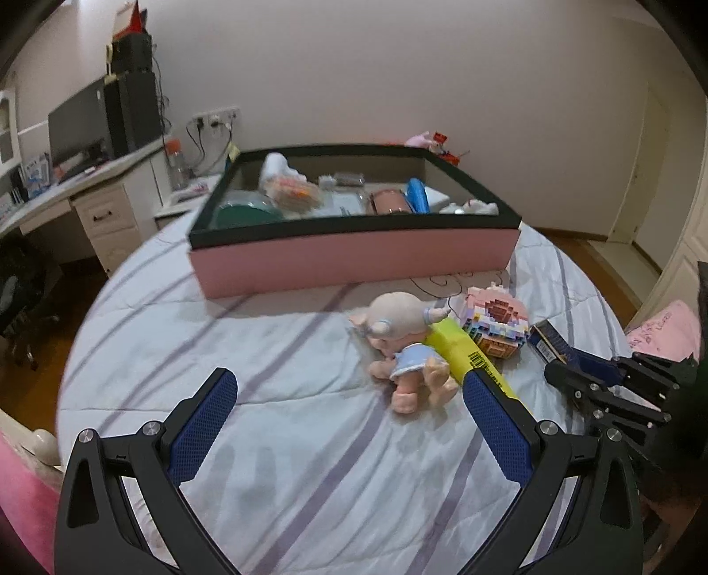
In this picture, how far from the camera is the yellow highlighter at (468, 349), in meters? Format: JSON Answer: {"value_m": 0.153}
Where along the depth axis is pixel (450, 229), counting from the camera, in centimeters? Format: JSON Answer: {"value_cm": 19.6}
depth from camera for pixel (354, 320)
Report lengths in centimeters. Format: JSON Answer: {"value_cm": 17.8}
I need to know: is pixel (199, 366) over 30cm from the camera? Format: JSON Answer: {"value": false}
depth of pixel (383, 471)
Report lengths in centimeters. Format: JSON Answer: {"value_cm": 11.2}
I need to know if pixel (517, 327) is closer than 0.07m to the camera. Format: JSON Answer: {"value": false}
